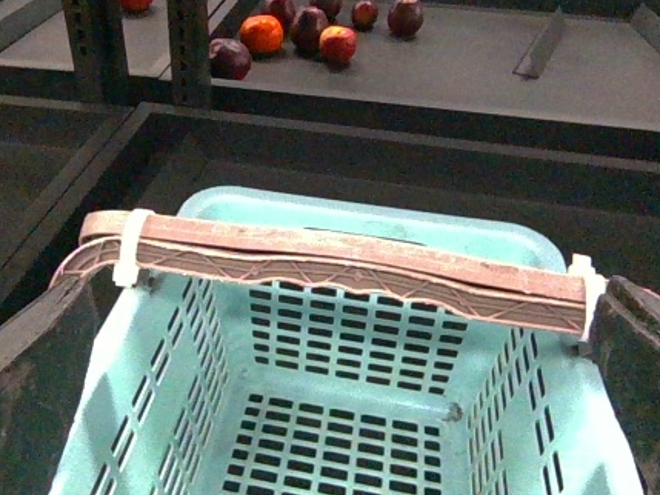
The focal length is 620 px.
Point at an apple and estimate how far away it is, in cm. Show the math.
Pixel: (337, 42)
Endpoints: (337, 26), (337, 66)
Size in pixels = 66 - 26 = 40 px
Actual size ≈ 8.1 cm
Depth = focal length × actual size / size in pixels = 620 × 8.1 / 40 = 125.5 cm
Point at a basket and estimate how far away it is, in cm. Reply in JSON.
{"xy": [270, 403], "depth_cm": 55.3}
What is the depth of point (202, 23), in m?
0.85
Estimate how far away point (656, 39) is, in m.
1.37
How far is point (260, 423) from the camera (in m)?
0.53
